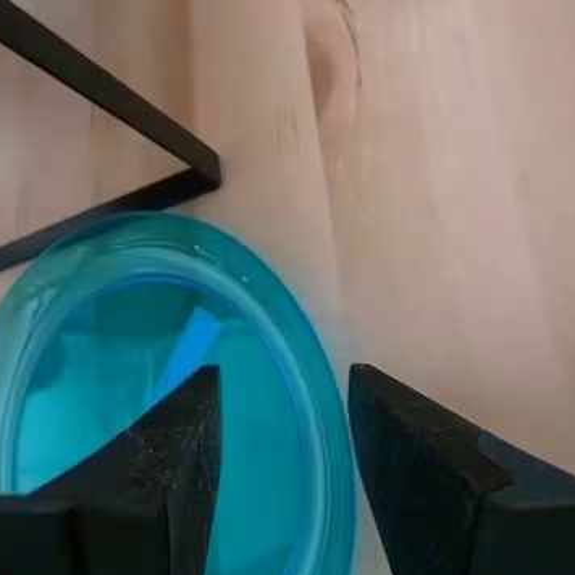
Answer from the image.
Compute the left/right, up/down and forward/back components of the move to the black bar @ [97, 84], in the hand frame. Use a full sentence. The hand-frame displacement from the fingertips to the black bar @ [97, 84] is 4.7 cm left, 5.9 cm up and 4.5 cm forward.
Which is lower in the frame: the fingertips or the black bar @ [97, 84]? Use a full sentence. In the frame, the fingertips appear lower than the black bar @ [97, 84].
